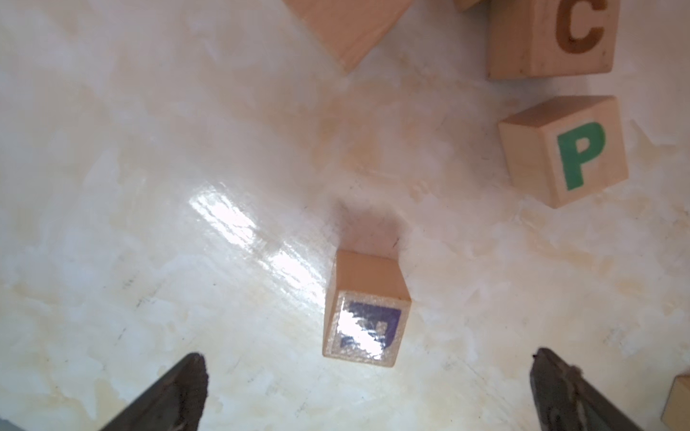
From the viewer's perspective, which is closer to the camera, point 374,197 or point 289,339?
point 374,197

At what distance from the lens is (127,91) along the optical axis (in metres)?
0.123

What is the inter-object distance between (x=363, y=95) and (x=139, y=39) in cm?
8.5

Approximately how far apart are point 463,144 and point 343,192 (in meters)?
0.055

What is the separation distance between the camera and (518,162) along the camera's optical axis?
124 millimetres

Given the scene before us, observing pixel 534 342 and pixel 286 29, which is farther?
pixel 534 342

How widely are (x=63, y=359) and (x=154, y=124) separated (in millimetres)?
113

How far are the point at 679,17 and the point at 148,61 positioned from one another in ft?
0.695

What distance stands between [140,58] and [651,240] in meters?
0.236

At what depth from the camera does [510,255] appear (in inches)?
5.89

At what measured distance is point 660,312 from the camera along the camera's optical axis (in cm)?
16.2

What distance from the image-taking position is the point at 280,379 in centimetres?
16.7

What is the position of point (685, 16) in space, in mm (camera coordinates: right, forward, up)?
(140, 118, 77)

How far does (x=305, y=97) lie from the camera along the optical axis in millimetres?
125

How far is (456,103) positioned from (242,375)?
6.07 inches

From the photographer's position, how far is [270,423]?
17.6 cm

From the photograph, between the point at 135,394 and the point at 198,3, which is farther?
the point at 135,394

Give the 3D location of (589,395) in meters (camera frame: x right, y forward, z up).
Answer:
(0.055, 0.073, -0.038)

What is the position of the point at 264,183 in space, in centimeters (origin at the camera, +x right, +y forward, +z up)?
(-3.3, 13.6, 1.3)

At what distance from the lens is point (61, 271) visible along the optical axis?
0.146 metres

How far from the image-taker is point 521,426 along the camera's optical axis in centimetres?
18.3
